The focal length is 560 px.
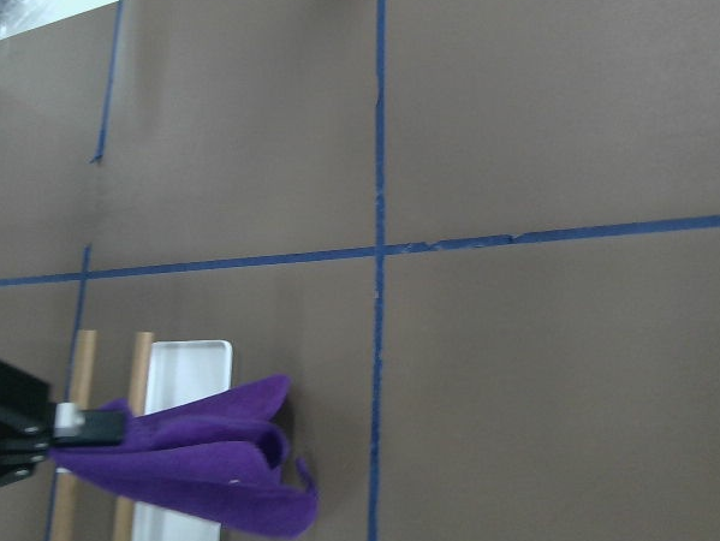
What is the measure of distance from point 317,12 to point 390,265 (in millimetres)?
324

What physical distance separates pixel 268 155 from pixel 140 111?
0.223 metres

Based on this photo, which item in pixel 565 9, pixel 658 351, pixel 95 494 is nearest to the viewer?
pixel 658 351

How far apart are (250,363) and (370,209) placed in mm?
206

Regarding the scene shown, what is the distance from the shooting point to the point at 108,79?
2.530ft

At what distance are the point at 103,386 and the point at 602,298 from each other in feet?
1.824

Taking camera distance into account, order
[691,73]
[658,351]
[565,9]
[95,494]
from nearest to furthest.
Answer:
[658,351]
[691,73]
[565,9]
[95,494]

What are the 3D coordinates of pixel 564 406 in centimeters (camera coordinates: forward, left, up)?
(46.3, -17.1, -11.4)

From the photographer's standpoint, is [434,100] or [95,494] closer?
[434,100]

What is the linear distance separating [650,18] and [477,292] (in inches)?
11.60

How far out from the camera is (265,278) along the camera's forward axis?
60.5 cm

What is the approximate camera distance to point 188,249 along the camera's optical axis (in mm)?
655

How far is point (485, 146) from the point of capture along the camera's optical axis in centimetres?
53.8

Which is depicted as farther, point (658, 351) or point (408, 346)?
point (408, 346)

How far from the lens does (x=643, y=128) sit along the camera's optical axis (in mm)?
484

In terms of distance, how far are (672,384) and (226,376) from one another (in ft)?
1.384

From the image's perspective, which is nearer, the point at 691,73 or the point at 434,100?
the point at 691,73

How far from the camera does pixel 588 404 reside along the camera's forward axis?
45.7 cm

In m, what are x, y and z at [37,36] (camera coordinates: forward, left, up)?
(0.856, 0.497, 0.361)

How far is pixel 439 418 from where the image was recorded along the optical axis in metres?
0.502

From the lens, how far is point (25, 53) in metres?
0.860

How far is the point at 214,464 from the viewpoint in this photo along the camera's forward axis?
434 mm

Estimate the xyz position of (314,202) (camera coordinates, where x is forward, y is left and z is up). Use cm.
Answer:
(60.1, 4.9, 7.3)
